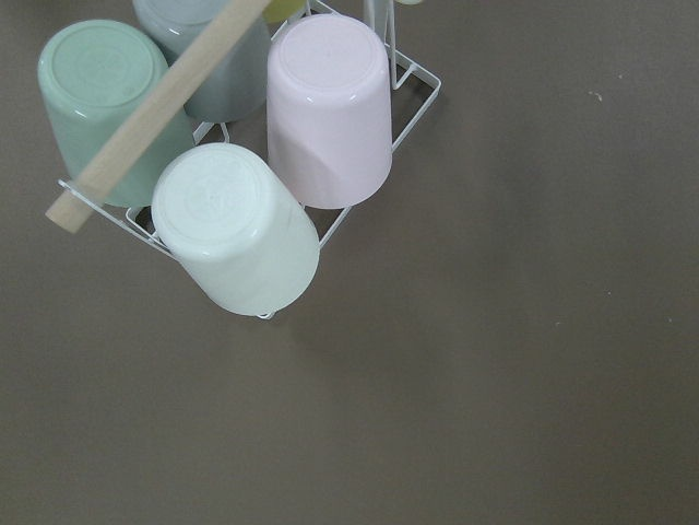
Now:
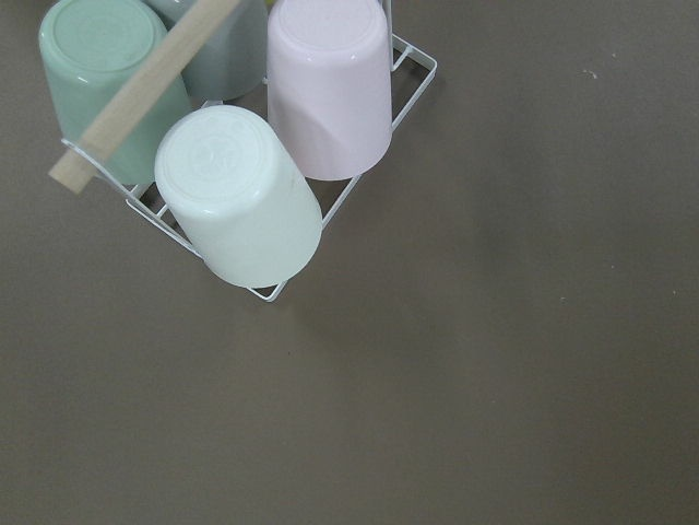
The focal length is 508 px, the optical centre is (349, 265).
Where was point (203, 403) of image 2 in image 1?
[199, 418]
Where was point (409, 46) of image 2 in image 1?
[413, 64]
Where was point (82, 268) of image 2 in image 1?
[81, 281]
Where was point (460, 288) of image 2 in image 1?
[456, 310]
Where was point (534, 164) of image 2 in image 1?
[535, 187]
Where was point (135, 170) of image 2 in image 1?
[135, 196]
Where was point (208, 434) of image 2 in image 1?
[203, 450]
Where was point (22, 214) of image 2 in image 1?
[22, 225]
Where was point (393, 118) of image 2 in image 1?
[394, 139]
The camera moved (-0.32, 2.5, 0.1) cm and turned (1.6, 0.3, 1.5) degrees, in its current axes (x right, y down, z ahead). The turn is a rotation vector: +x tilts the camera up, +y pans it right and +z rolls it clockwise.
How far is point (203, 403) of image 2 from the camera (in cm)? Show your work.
Same point in image 1: (199, 418)
Lens distortion: small
With the camera's turn undone = (199, 418) rotated by (-1.6, -0.3, -1.5) degrees = (199, 438)
Shift in y = 438 − 403 = 35 px
Pixels from centre = 438 − 265 = 173 px
Depth = (focal length × move down − pixels from centre × move ahead) / shift = (508 × 2.5 − 173 × 0.1) / 35 = (1270 − 17.3) / 35 = 1252.7 / 35 = 35.8 cm
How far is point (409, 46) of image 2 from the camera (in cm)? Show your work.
Same point in image 1: (413, 64)
Lens distortion: small
With the camera's turn undone = (413, 64) rotated by (-1.6, -0.3, -1.5) degrees = (405, 79)
Shift in y = 79 − 46 = 33 px
Pixels from centre = 79 − 265 = -186 px
Depth = (focal length × move down − pixels from centre × move ahead) / shift = (508 × 2.5 − (-186) × 0.1) / 33 = (1270 − (-18.6)) / 33 = 1288.6 / 33 = 39.0 cm
